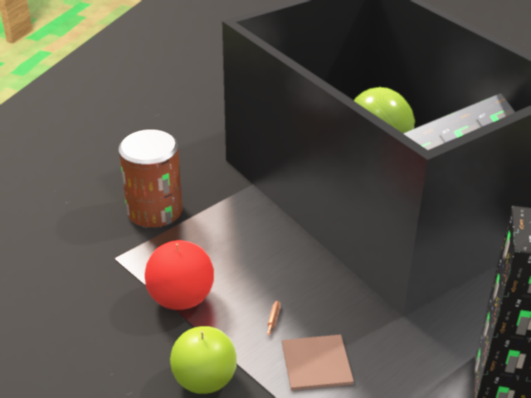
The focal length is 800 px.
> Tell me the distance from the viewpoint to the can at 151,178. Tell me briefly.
From the lens, the can at 151,178 is about 39.4in away.
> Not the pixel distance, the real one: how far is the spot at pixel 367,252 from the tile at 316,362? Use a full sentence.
A straight line from the spot at pixel 367,252 to the tile at 316,362 would be 6.0in long.
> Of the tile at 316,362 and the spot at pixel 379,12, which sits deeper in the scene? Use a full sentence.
Of the tile at 316,362 and the spot at pixel 379,12, the one sitting further away is the spot at pixel 379,12.
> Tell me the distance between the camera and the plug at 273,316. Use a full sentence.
The z-distance from the camera to the plug at 273,316 is 36.0in.
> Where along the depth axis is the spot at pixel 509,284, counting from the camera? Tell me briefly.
The spot at pixel 509,284 is at a depth of 28.6in.
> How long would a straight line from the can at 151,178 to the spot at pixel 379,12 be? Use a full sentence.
Taking depth into account, the can at 151,178 and the spot at pixel 379,12 are 16.6in apart.
